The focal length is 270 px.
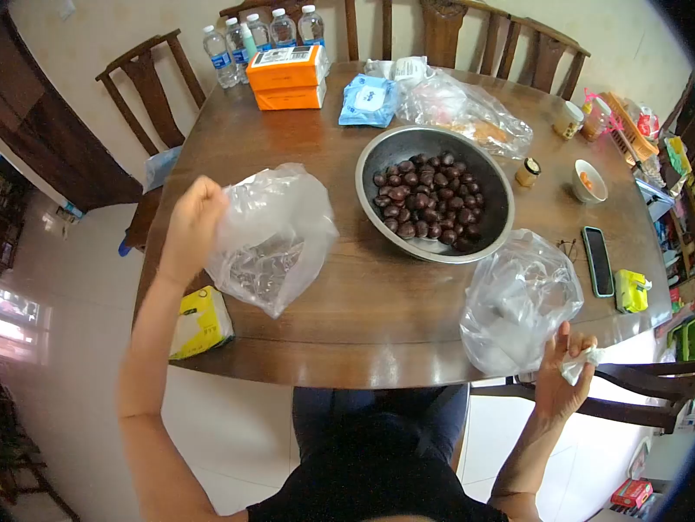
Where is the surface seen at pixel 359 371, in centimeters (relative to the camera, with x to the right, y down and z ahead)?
(2.0, 16.5, 37.5)

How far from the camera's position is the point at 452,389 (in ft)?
1.68

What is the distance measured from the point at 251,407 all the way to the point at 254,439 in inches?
7.23

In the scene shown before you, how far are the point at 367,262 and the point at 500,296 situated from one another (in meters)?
0.22

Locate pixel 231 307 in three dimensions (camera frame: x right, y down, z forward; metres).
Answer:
(-0.192, 0.078, 0.407)

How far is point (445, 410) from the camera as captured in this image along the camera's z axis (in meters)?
0.49

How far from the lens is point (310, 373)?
0.38m

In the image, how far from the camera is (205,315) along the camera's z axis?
351mm

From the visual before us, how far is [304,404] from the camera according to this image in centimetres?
52.7

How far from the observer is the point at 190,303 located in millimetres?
361

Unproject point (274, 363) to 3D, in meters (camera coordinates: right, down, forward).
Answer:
(-0.113, 0.160, 0.384)

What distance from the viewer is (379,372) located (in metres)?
0.38

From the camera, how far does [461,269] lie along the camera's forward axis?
0.44 meters

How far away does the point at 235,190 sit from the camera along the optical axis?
10.09 inches
